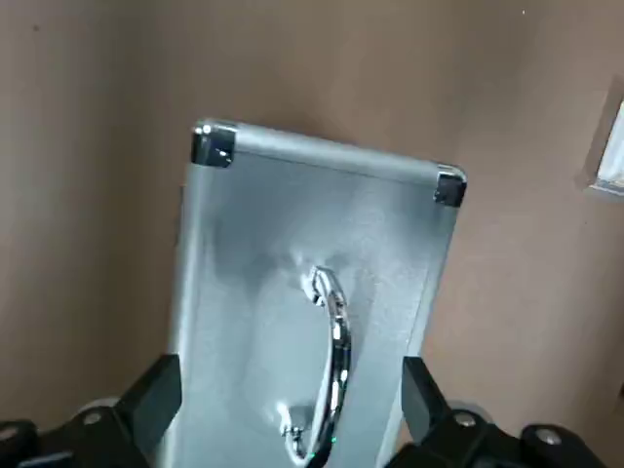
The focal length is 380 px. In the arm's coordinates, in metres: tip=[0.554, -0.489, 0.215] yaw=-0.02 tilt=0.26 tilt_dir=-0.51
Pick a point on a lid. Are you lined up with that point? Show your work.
Lid: pixel (312, 283)
Spot straight below the gripper: (277, 307)
Offset right in the picture ≈ 0.019 m
Offset up in the picture ≈ 0.014 m
Picture right, in the arm's axes = (cos(yaw), sin(yaw)) = (cos(-0.02), sin(-0.02)) = (1.000, -0.020)
Picture up, in the arm's axes = (-sin(yaw), cos(yaw)) = (0.020, 1.000)
Move = offset right × picture right + offset up × picture up = 0.019 × (1.000, -0.020) + 0.014 × (0.020, 1.000) = (0.019, 0.014) m
New position = tip + move = (0.554, -0.489) + (0.019, 0.014) = (0.573, -0.475) m
Distance to move = √(0.019² + 0.014²) = 0.024 m
Lined up (within 0.02 m)? 0.024 ≥ 0.02, so no
